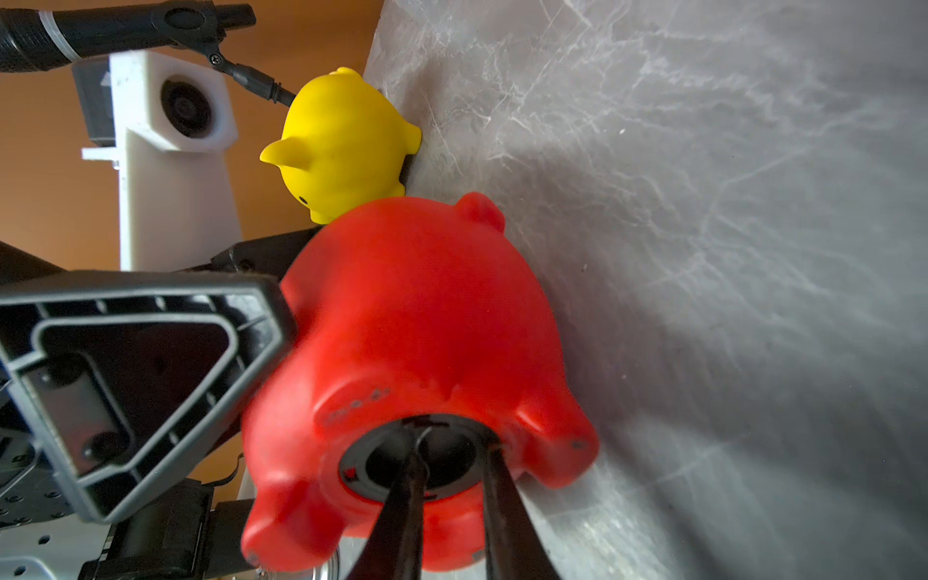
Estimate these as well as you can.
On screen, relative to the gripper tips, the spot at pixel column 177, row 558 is lower.
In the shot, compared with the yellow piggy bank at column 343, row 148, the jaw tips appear lower.
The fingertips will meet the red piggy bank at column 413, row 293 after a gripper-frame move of 0.4 in left, 2.0 in up and 0.2 in forward.
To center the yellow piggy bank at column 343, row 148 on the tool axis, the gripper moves 3.4 in left and 2.5 in up.
